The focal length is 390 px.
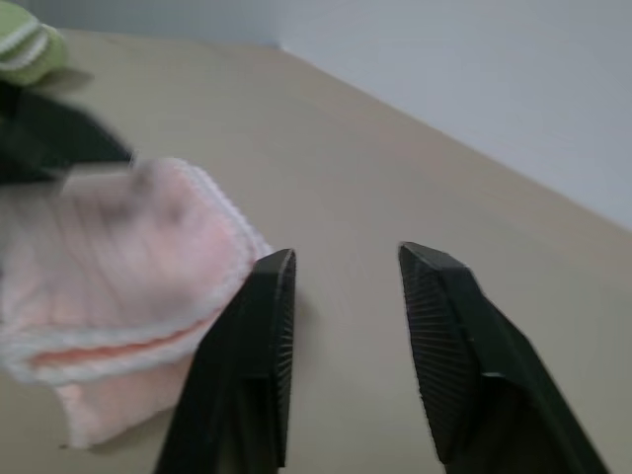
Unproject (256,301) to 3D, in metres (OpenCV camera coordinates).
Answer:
(-0.010, 0.012, 0.070)

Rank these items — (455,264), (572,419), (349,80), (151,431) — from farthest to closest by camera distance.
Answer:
(349,80) → (151,431) → (455,264) → (572,419)

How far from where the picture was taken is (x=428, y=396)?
3.02 inches

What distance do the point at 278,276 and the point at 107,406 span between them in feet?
0.396

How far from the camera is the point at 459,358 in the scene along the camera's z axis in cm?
6.3

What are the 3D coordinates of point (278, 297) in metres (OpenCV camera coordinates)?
(-0.006, 0.011, 0.072)

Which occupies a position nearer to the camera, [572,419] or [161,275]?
[572,419]

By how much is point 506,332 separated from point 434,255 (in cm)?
2.6

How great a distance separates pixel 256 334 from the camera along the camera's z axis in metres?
0.065

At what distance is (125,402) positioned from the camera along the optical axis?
0.507 feet

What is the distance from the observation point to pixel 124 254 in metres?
0.208

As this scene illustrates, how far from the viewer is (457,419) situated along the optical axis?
0.065 metres

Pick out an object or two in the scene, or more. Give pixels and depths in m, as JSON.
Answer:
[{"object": "towel", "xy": [127, 267], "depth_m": 0.201}]

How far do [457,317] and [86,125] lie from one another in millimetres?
167

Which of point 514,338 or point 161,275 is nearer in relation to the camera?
point 514,338

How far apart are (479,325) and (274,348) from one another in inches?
1.33

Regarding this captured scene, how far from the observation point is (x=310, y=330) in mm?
220

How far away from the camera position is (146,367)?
0.155m
